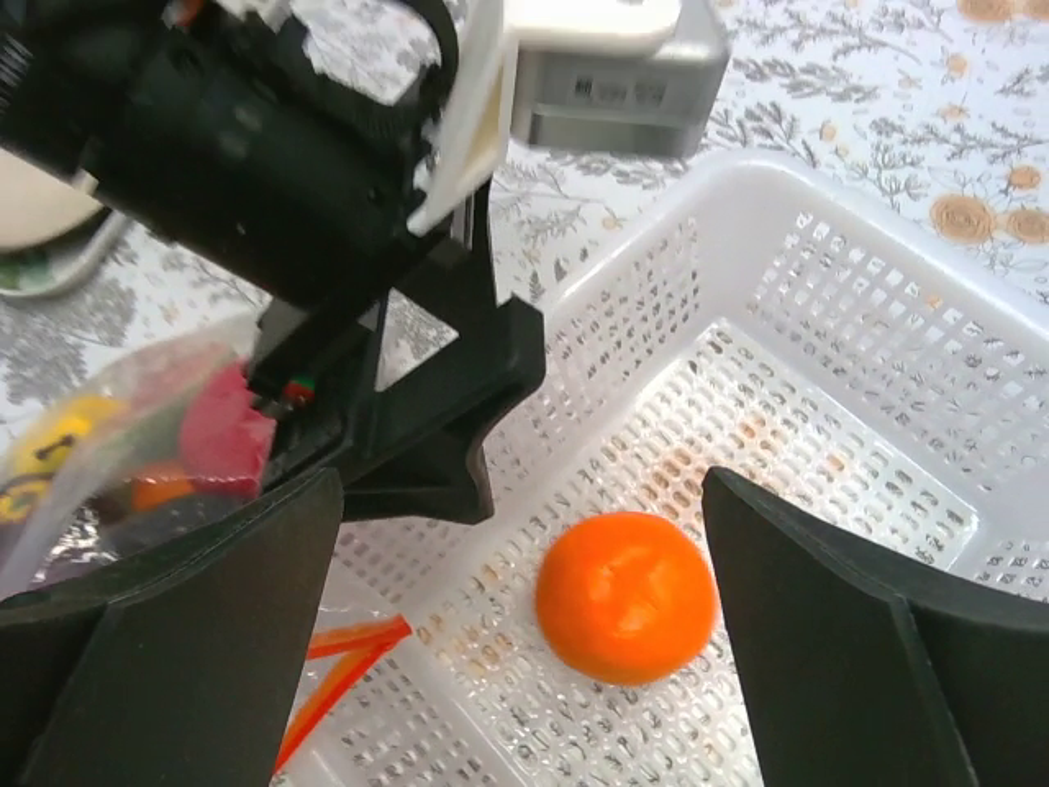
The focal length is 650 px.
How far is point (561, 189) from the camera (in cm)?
45.3
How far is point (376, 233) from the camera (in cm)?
16.1
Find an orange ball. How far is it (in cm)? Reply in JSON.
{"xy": [625, 591], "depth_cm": 28.2}
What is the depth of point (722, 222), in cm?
34.0
